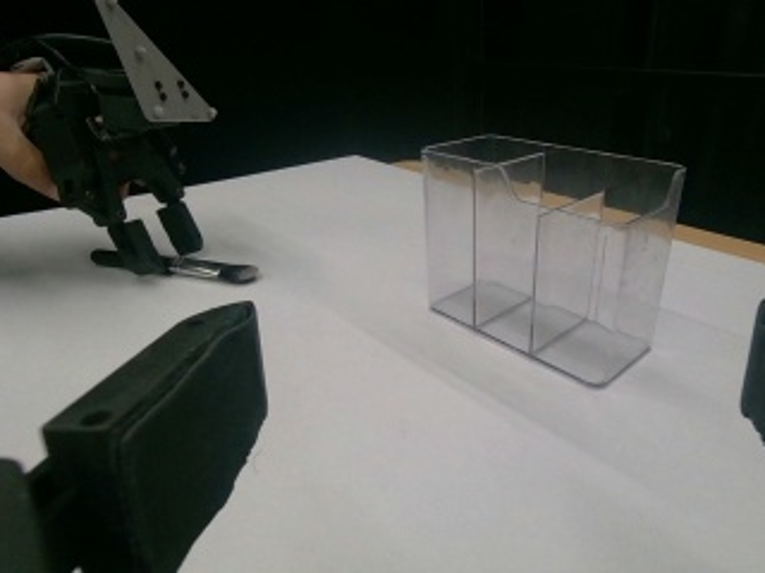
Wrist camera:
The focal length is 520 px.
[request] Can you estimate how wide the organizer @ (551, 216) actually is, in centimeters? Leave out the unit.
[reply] 13.4
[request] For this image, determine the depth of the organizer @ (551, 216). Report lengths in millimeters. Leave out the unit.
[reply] 238
